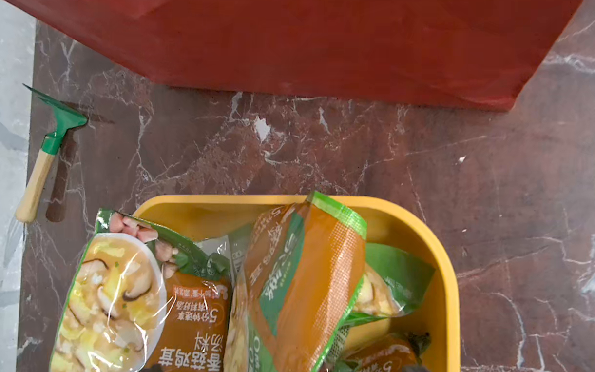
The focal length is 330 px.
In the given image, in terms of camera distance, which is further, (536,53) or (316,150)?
(316,150)

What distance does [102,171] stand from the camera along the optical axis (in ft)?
1.209

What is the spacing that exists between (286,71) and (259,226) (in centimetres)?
9.7

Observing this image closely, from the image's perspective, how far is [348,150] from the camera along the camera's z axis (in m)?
0.258

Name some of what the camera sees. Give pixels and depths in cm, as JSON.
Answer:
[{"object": "yellow tray", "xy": [442, 262], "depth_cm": 16.6}]

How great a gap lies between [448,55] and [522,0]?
0.045 meters

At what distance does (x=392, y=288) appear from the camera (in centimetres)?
21.2

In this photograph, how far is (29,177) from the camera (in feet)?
1.397

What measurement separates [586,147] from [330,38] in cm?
16.5

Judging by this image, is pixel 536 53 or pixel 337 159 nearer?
pixel 536 53

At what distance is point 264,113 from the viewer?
290mm

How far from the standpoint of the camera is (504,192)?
21.6 centimetres

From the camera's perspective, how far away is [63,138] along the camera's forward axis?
0.400 m

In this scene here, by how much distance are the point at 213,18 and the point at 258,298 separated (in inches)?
4.91

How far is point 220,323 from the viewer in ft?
0.745

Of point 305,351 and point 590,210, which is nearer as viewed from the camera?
point 305,351

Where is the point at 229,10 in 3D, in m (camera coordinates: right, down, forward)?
(-0.031, -0.073, 0.147)

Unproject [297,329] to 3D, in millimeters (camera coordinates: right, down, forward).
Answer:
(0, 50, 120)
